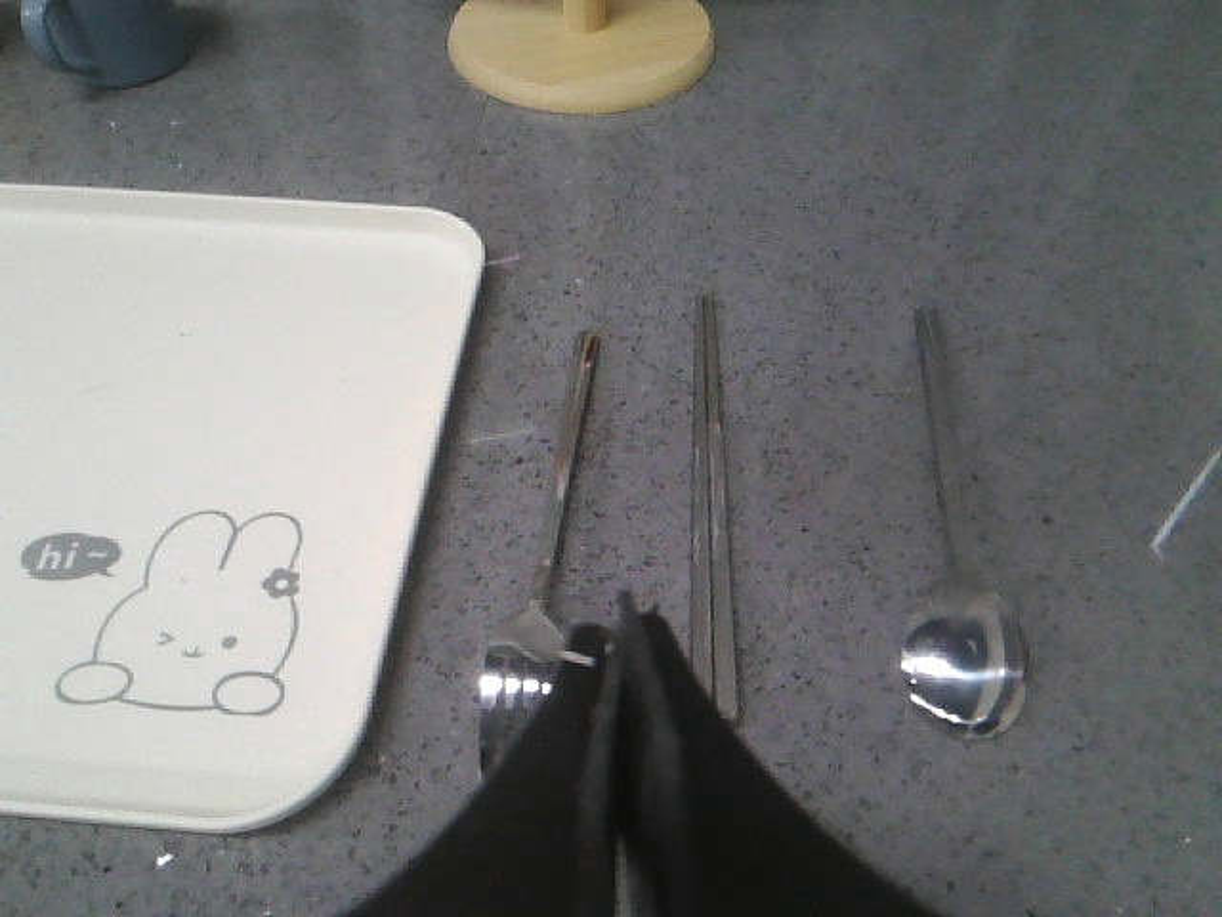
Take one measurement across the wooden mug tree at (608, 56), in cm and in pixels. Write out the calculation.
Real size ≈ 14.0 cm
Endpoints: (451, 56), (711, 56)
Apparent size = 711 - 451 = 260 px
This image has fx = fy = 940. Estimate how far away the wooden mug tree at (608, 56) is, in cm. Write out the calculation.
Distance from the camera = focal length × real size / apparent size = 940 × 14.0 / 260 = 50.6 cm
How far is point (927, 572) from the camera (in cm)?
30.9
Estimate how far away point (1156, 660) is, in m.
0.289
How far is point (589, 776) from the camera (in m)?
0.079
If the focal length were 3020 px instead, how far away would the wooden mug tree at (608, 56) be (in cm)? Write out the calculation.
Distance from the camera = focal length × real size / apparent size = 3020 × 14.0 / 260 = 162.6 cm
